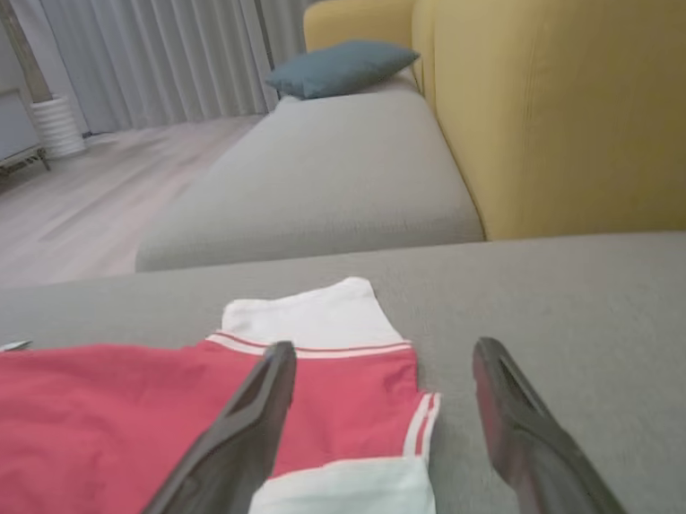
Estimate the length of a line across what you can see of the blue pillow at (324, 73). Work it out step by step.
True size ~ 52.5 cm
Endpoints: (276, 88), (408, 49)
Size in pixels = sqrt((408 - 276)**2 + (88 - 49)**2) = 138 px
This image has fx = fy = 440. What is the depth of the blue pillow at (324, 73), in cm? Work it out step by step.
Distance = focal length * true size / size in pixels = 440 * 52.5 / 138 = 167.4 cm
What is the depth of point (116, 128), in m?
3.693
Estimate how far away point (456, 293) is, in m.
0.390
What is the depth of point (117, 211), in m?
1.918
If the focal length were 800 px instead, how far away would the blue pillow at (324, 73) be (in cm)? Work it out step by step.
Distance = focal length * true size / size in pixels = 800 * 52.5 / 138 = 304.3 cm
